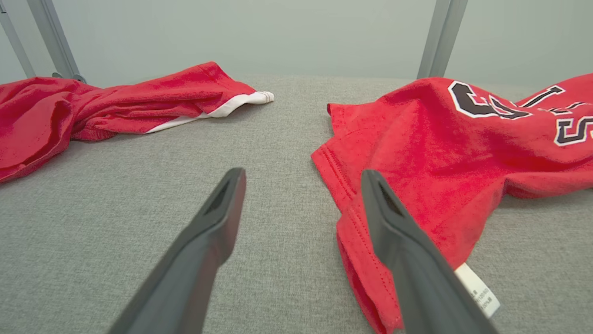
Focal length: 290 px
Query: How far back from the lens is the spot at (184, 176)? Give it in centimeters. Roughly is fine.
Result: 26 centimeters
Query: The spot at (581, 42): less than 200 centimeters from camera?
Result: Yes
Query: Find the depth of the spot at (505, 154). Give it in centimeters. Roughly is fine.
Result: 24 centimeters
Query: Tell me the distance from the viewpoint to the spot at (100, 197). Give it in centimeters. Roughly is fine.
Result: 24 centimeters
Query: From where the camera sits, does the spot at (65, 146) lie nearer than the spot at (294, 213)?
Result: No
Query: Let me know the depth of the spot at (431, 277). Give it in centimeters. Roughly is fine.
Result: 7 centimeters
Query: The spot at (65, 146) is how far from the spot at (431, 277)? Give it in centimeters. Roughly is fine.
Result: 34 centimeters
